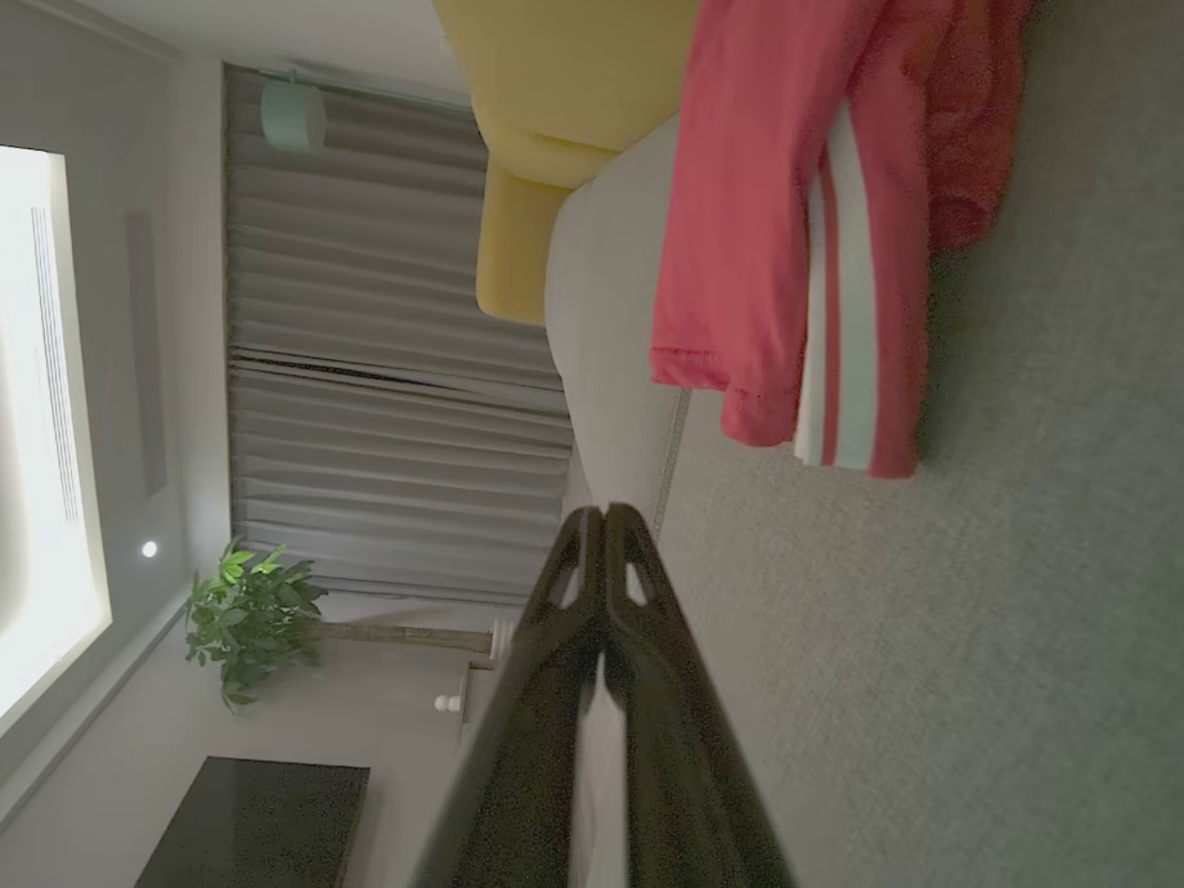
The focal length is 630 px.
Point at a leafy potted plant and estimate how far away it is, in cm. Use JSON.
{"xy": [251, 613], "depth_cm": 317.5}
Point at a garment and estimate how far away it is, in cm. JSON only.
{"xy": [857, 53], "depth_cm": 15.0}
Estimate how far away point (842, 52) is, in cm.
15.0
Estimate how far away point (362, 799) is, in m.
2.695
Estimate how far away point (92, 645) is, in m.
3.055
